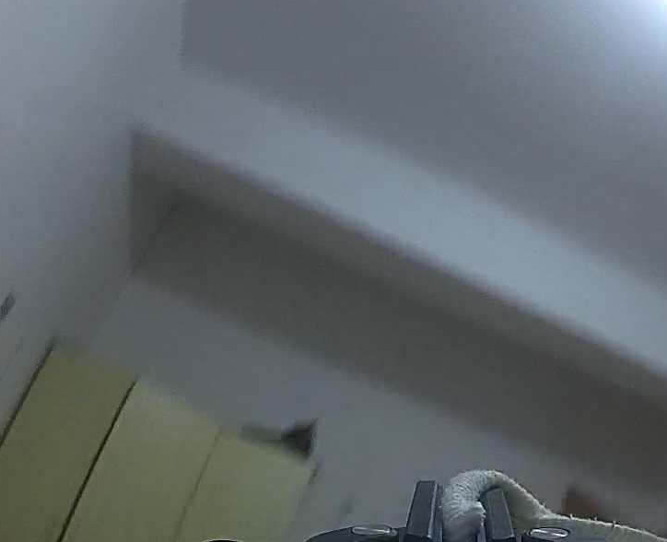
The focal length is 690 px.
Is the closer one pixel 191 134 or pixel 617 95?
pixel 617 95

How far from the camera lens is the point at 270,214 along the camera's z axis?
94.47 inches

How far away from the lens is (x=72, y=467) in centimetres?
205.1

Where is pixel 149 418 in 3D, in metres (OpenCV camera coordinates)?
(-0.614, 0.468, 2.188)

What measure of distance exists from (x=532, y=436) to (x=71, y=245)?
201.4 centimetres

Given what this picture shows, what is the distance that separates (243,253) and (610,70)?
71.02 inches

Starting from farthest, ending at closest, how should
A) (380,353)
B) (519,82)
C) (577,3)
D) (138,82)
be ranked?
(380,353), (138,82), (519,82), (577,3)

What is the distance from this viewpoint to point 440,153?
2.192 metres

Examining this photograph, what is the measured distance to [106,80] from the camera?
1.951 metres

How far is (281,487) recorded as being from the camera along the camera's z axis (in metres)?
2.208

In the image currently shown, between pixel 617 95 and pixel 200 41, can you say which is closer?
pixel 617 95

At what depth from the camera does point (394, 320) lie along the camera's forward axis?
2.920 m

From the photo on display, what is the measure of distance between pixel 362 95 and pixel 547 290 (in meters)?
0.876

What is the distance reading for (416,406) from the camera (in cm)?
283.3

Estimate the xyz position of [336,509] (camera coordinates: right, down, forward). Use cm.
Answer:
(-0.5, 90.8, 255.7)

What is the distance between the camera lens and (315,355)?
2.864 metres

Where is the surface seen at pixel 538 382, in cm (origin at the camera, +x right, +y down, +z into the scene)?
(86.9, 47.4, 283.3)

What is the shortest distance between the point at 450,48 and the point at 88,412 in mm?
1576

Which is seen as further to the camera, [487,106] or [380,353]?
[380,353]

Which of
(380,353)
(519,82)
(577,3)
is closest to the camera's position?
(577,3)

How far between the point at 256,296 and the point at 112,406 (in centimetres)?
92.4

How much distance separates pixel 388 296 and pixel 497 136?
1.075m

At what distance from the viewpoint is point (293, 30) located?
200.3 centimetres
